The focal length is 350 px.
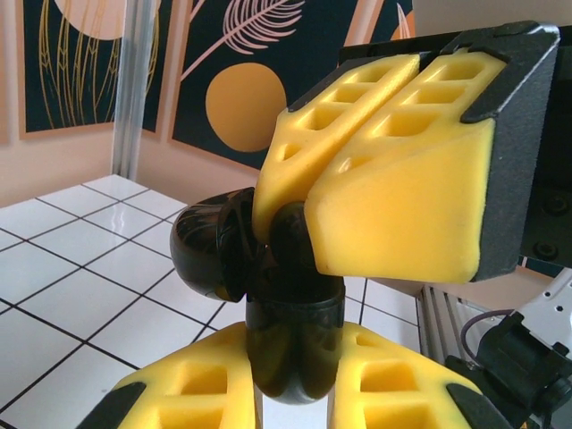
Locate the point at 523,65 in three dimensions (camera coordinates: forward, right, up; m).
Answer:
(0.072, 0.049, 0.031)

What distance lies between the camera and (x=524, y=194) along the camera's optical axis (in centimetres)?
8.0

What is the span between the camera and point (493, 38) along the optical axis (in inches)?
3.47

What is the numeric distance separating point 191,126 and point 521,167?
2.496 feet

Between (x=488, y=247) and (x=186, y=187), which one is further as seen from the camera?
(x=186, y=187)

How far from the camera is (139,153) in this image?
0.823 m

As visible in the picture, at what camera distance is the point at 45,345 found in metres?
0.374

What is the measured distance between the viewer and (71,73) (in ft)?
2.037

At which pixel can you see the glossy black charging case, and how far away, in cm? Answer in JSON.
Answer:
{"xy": [295, 305], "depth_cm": 6.5}

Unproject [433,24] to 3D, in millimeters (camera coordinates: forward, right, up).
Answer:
(125, 53, 69)

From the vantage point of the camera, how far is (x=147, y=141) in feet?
2.652

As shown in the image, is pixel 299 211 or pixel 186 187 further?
pixel 186 187

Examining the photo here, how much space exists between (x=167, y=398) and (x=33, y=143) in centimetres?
69.4

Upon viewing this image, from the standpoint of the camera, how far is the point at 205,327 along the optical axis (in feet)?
1.514

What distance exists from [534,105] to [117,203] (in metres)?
0.716

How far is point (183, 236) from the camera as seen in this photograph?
7.1 cm

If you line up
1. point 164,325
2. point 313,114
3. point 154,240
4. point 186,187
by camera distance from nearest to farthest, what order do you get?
point 313,114
point 164,325
point 154,240
point 186,187

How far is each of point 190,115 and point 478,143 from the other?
76.6cm
